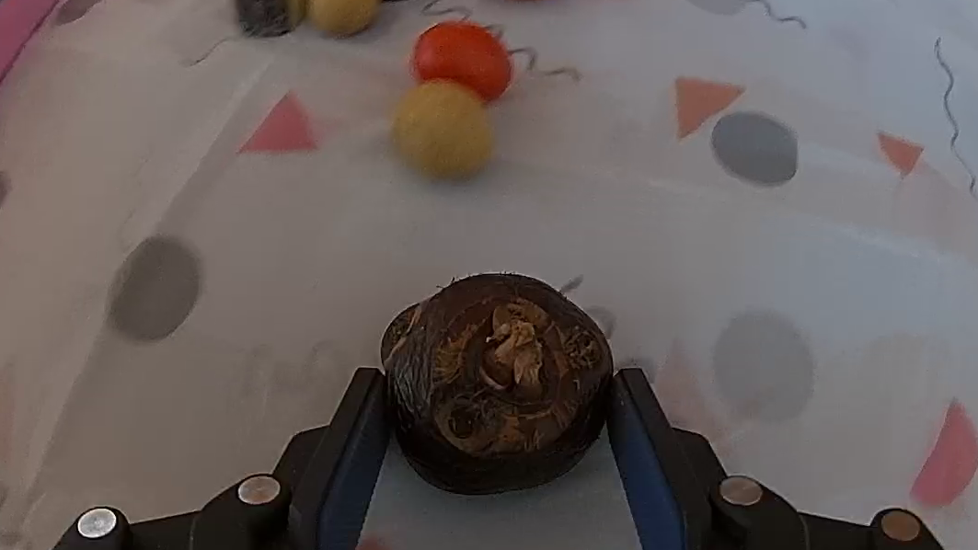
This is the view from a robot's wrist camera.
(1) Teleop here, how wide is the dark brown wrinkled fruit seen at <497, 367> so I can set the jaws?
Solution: 1.7 inches
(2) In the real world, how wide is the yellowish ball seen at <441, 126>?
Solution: 1.1 inches
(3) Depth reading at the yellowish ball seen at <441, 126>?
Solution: 5.8 inches
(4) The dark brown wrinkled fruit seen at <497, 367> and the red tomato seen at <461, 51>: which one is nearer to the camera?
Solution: the dark brown wrinkled fruit
